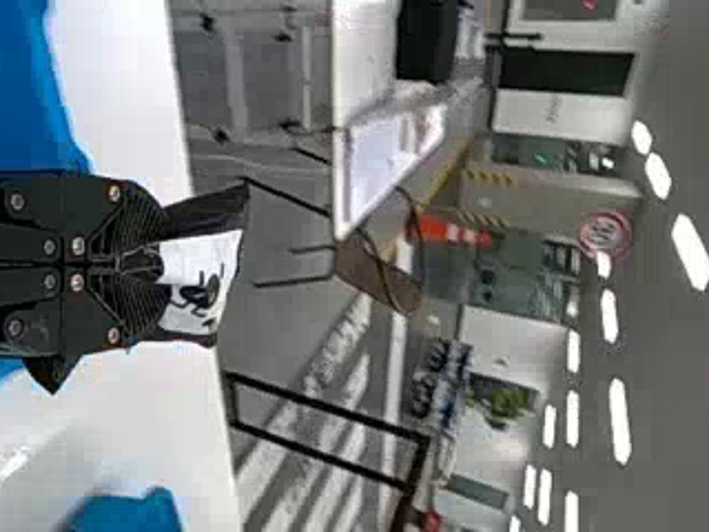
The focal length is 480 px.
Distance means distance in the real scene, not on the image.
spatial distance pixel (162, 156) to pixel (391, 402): 6.06 metres.
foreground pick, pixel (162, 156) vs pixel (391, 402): Pixel (162, 156).
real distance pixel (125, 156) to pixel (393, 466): 6.46 metres.
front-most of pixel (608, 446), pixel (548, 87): Pixel (608, 446).
